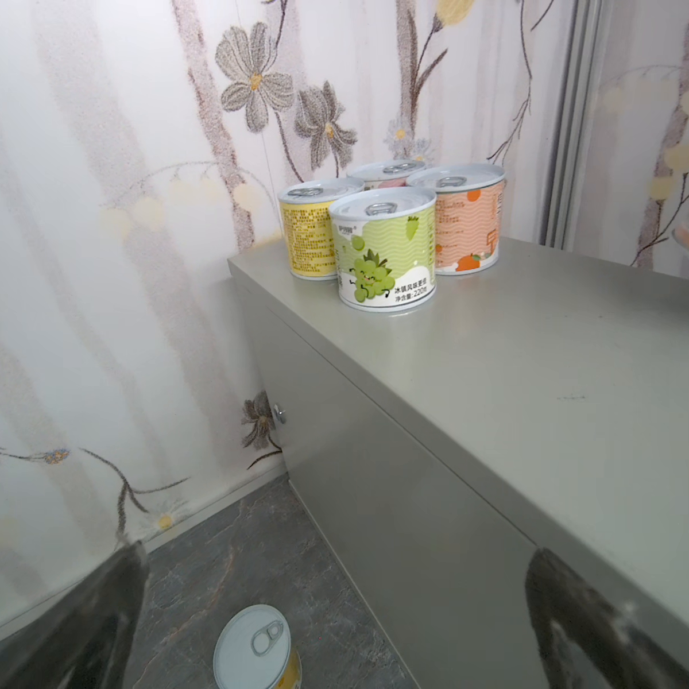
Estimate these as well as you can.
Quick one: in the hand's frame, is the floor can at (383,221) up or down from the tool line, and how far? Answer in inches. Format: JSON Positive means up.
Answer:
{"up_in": 1.7}
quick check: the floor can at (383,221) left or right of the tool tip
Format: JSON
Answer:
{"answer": "right"}
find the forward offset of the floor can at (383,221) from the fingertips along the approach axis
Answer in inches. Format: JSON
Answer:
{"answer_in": 7.2}
